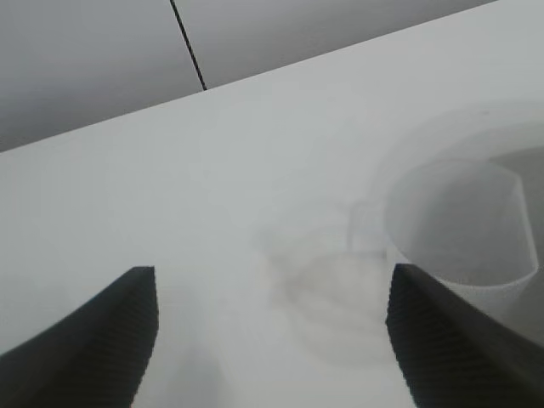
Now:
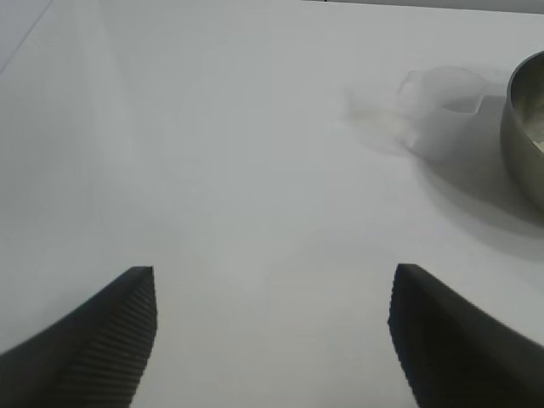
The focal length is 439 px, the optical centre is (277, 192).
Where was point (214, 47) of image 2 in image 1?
[54, 255]
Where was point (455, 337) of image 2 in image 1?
on the gripper
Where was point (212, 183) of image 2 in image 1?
out of view
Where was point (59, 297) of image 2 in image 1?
out of view
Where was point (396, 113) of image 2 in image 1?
[374, 263]
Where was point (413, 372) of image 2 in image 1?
on the gripper
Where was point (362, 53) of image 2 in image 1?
[283, 171]
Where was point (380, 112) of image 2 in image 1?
[347, 272]
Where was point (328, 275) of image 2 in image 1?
out of view
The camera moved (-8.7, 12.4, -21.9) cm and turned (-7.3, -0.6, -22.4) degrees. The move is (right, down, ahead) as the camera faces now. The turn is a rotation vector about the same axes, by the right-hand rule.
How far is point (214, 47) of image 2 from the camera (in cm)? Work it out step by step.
Match in image 1: (54, 255)
Lens distortion: small
Without the rotation = (54, 255) rotated by (7.3, 0.6, 22.4) degrees = (63, 112)
Shift in x = 63 - 214 = -151 px
Pixels from centre = 63 - 277 = -214 px
Depth = (focal length * move right - pixels from centre * move ahead) / shift = (439 * (-8.7) - (-214) * (-21.9)) / (-151) = (-3819.3 - 4686.6) / (-151) = -8505.9 / (-151) = 56.3 cm
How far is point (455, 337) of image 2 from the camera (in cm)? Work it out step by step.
Match in image 1: it moves with the camera, so can't triangulate
Depth ~ 8.6 cm
